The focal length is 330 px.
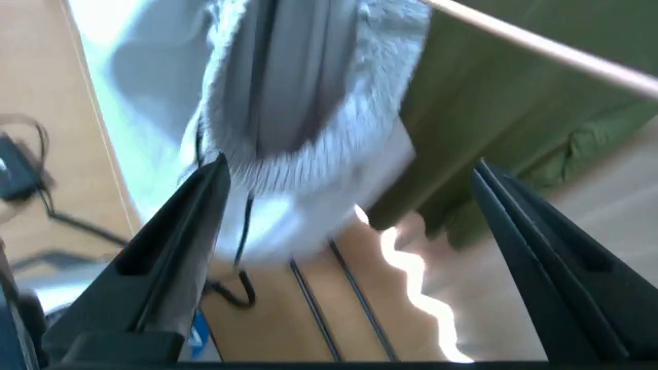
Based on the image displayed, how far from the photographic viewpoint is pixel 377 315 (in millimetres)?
1022

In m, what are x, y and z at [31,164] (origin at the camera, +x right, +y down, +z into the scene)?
(-0.907, -0.064, 1.017)

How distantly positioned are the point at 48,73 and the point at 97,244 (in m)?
0.697

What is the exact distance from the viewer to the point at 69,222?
964mm

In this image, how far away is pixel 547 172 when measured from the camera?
24.14 inches

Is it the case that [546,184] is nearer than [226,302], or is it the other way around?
[546,184]

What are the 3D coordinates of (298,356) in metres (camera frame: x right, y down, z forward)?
(-0.076, 0.478, 0.932)

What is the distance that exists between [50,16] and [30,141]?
0.588 metres

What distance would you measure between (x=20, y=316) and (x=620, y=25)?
2.579ft

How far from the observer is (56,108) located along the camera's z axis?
44.43 inches

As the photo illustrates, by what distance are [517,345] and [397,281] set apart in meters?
0.367

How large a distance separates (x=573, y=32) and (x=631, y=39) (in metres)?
0.072

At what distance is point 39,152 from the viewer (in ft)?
3.424

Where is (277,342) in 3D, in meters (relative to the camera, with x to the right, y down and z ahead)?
(-0.136, 0.439, 0.929)

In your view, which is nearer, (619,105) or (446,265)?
(619,105)

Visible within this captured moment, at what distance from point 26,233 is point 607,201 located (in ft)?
4.502

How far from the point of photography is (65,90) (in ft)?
3.821

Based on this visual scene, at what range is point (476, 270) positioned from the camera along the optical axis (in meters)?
0.883

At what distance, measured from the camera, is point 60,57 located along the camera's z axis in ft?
4.013

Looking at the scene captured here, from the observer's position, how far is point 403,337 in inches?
39.99

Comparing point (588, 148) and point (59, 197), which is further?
point (59, 197)
